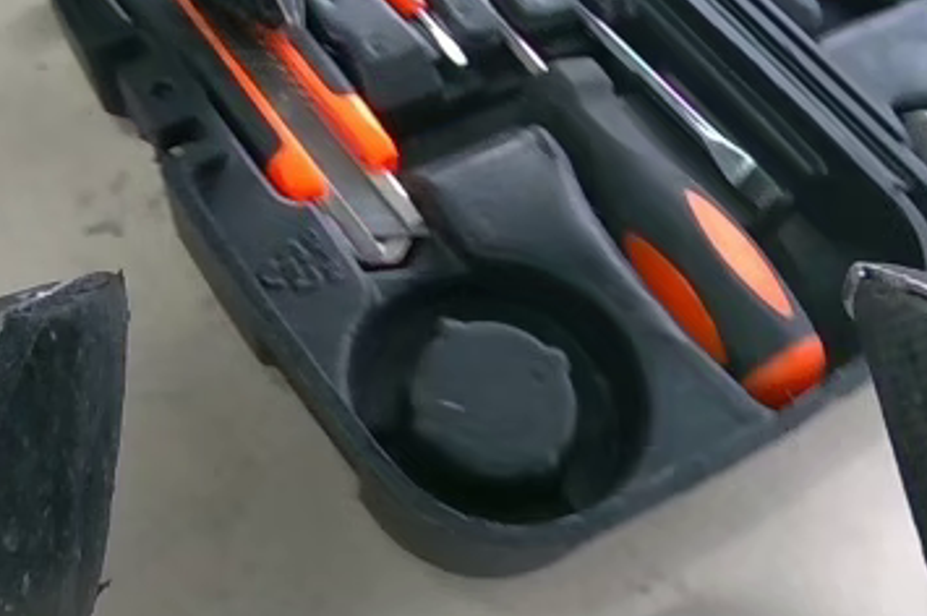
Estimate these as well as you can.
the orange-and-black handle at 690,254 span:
9 centimetres
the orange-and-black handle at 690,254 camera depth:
22 centimetres
